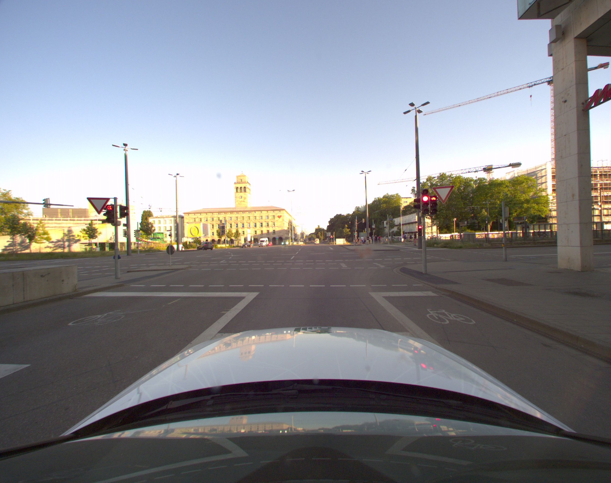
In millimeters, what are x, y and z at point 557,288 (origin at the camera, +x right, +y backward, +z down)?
(7226, -6661, 1377)

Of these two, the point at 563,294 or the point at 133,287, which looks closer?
the point at 563,294

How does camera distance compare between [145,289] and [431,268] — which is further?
[431,268]

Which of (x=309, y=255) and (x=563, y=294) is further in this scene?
(x=309, y=255)

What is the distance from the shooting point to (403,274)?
32.6ft

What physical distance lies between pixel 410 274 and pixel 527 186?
8170 cm

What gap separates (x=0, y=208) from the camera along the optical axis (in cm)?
7412

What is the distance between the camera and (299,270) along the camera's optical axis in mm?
11685

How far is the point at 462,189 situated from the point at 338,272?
81.8 m

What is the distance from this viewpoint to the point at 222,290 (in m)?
7.15

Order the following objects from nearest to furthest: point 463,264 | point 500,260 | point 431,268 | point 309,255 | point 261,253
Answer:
point 431,268 → point 463,264 → point 500,260 → point 309,255 → point 261,253

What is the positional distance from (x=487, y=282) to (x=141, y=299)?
10480 mm

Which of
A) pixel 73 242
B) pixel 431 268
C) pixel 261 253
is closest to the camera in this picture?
pixel 431 268

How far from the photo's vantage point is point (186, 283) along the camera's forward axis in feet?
27.9

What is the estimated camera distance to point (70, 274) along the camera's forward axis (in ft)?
21.5

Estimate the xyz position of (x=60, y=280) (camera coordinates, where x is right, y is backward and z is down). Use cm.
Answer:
(-688, -630, 108)

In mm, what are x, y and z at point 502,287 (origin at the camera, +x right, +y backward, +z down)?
(5739, -6813, 1388)

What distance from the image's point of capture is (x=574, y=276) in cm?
793

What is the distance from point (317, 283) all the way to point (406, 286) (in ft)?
9.66

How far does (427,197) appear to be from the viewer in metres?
9.67

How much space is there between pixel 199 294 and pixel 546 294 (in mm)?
9278

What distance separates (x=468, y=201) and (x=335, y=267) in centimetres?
7624

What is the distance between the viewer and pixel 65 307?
5542 mm
